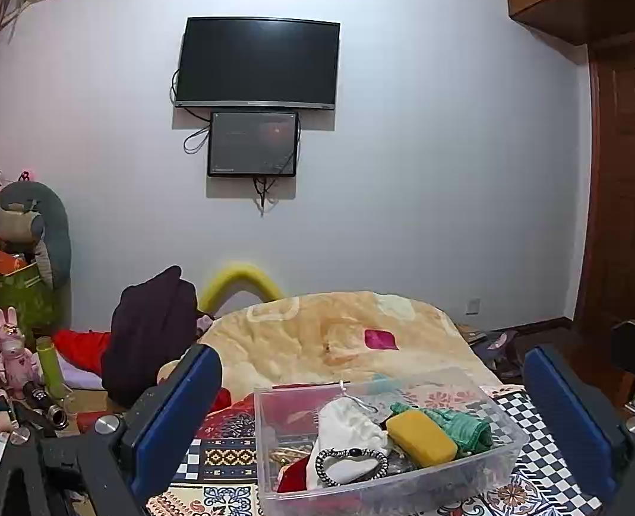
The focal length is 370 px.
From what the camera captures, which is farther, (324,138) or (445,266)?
(445,266)

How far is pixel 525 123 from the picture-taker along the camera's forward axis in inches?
70.70

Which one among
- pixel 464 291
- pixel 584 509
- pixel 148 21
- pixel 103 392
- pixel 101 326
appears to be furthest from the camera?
pixel 464 291

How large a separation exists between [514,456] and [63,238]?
1820 millimetres

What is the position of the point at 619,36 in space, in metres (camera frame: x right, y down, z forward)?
(1.829, -1.407, 1.372)

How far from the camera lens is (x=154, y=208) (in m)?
1.573

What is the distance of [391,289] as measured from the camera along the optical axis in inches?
73.06

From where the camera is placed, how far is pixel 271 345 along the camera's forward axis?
900mm

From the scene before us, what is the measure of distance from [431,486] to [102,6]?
2172 millimetres

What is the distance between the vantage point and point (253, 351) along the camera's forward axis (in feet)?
2.890

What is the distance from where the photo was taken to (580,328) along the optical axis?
199.5 cm

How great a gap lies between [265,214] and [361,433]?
55.64 inches

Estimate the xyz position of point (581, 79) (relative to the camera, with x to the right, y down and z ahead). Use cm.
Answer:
(175.1, -122.5, 178.6)

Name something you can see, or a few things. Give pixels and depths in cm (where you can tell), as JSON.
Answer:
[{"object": "yellow sponge", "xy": [421, 436], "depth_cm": 28.8}, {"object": "knitted cloth", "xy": [460, 424], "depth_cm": 31.0}, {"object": "blanket", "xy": [338, 332], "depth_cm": 92.9}, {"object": "bead bracelet", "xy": [353, 466]}, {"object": "bin", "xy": [391, 460], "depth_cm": 30.5}, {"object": "pouch", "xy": [347, 430], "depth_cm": 34.6}]

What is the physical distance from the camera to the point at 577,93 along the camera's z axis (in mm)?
1826

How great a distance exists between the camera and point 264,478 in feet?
0.863

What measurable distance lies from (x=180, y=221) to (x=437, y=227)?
1279 mm

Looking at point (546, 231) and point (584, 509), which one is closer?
point (584, 509)
